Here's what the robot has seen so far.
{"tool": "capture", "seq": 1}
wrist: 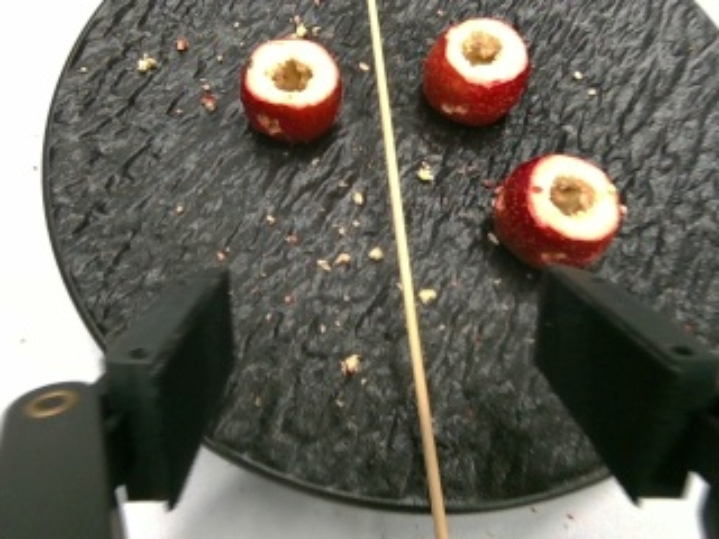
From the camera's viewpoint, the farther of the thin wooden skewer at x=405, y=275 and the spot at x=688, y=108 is the spot at x=688, y=108.
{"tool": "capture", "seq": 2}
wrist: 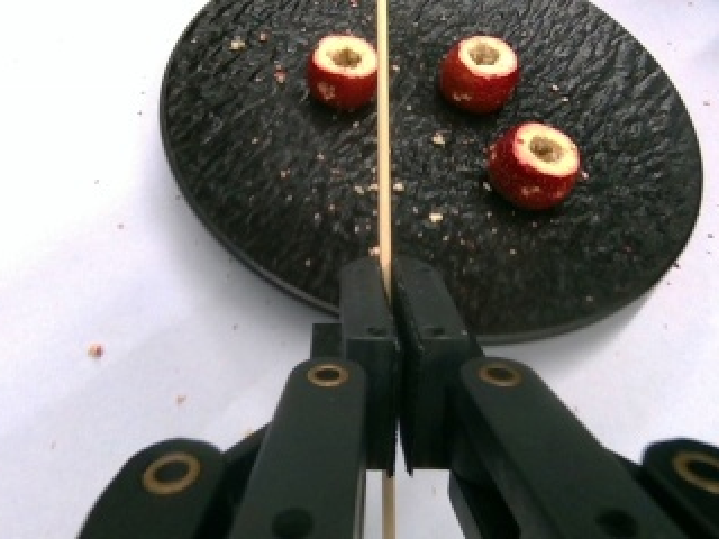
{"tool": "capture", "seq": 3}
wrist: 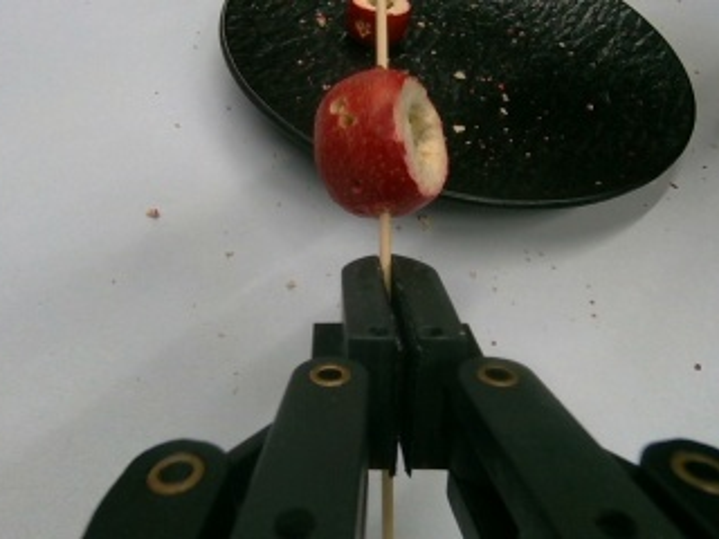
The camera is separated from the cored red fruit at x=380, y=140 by 3 inches.
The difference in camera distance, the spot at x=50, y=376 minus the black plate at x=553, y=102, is -4 inches.
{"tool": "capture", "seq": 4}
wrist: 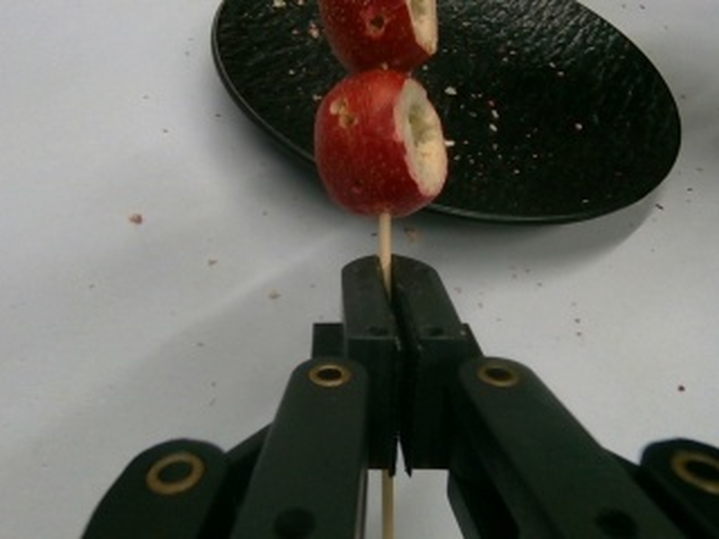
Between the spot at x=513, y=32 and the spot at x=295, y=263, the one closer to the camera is the spot at x=295, y=263.
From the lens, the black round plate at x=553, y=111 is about 9 inches away.
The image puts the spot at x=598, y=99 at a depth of 9 inches.
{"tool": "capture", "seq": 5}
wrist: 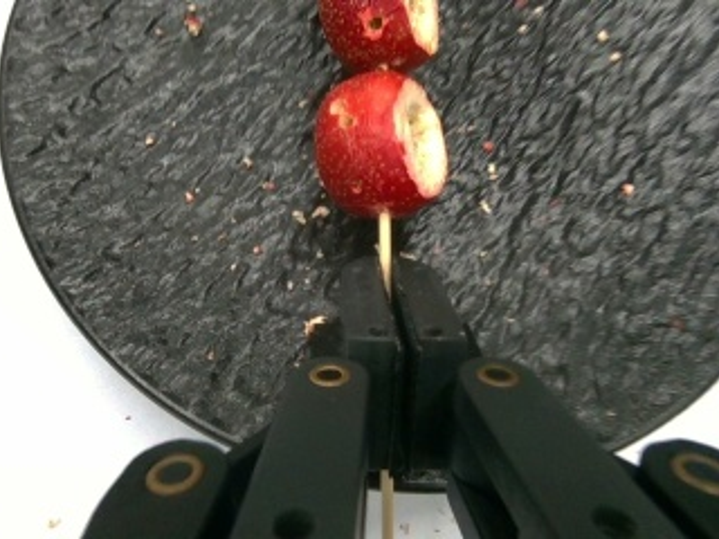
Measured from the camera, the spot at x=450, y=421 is 3 inches away.
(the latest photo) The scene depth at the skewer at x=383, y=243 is 4 inches.
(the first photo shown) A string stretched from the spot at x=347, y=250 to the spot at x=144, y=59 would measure 3 inches.
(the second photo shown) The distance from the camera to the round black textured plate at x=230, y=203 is 6 inches.
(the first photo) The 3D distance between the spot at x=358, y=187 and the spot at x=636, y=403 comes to 4 inches.
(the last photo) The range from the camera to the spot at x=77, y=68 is 5 inches.
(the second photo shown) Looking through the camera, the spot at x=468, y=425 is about 3 inches away.
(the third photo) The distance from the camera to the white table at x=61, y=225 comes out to 6 inches.
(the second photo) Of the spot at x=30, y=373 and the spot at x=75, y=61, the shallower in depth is the spot at x=30, y=373.
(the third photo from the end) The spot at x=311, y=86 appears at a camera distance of 8 inches.
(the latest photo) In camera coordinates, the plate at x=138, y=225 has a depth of 5 inches.
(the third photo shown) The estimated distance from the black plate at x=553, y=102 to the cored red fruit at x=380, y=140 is 7 inches.
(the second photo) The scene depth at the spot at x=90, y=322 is 6 inches.
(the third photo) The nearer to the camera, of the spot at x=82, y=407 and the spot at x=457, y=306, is the spot at x=82, y=407.
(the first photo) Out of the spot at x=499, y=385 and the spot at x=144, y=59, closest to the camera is the spot at x=499, y=385.
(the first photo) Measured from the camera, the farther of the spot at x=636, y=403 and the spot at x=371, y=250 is the spot at x=371, y=250.
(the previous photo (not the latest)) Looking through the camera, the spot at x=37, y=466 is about 5 inches away.
